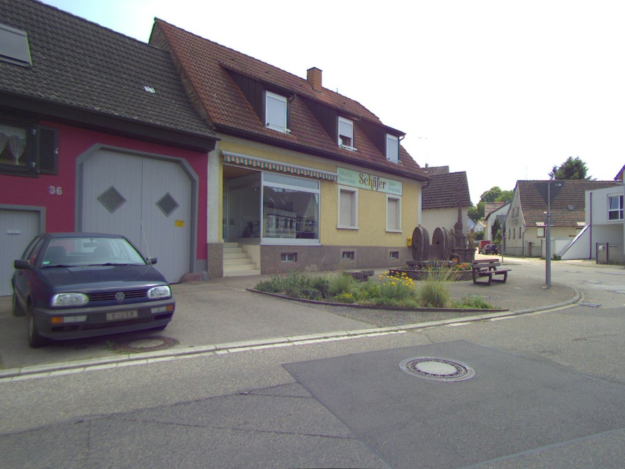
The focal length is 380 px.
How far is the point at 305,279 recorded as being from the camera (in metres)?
9.67

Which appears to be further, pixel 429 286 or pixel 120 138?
pixel 120 138

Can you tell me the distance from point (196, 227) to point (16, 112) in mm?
5084

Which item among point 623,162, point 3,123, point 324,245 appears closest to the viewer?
point 3,123

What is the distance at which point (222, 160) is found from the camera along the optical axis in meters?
13.0

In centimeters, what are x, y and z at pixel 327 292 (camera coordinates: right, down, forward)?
(35, 132, 901)

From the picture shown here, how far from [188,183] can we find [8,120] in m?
4.56

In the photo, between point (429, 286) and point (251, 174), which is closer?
point (429, 286)

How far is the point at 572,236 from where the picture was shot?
37050 mm

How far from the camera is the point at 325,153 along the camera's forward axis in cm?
1593

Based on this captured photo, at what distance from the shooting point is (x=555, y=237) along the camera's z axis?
37.3 m

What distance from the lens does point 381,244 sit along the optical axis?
18.8m

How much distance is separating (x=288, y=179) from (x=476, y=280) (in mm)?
8389

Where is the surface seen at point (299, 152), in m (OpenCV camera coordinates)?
(-0.52, -3.12, 15.28)

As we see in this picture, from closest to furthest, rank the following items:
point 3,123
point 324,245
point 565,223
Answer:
point 3,123
point 324,245
point 565,223

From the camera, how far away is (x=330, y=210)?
16480 millimetres

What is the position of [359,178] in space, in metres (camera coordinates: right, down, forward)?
(2.19, -2.48, 17.74)

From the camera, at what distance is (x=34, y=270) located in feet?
17.4

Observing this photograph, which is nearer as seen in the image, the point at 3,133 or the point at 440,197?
the point at 3,133

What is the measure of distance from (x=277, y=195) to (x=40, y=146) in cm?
1108

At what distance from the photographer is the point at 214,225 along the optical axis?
12.8 m

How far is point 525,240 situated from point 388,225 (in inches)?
1333

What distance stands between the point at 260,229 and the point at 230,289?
4288 millimetres
